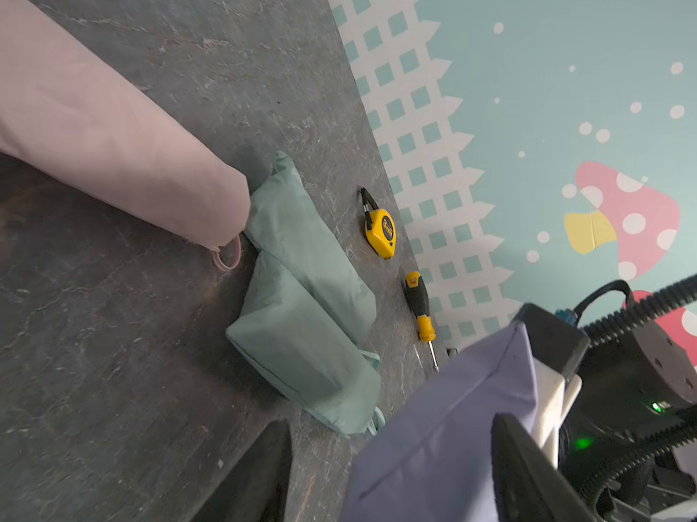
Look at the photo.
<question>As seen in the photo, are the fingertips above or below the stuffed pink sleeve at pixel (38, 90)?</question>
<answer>Below.</answer>
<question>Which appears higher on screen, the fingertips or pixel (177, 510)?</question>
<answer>The fingertips.</answer>
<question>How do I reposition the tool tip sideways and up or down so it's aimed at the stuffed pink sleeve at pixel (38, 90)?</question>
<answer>Left 153 mm, up 72 mm.</answer>
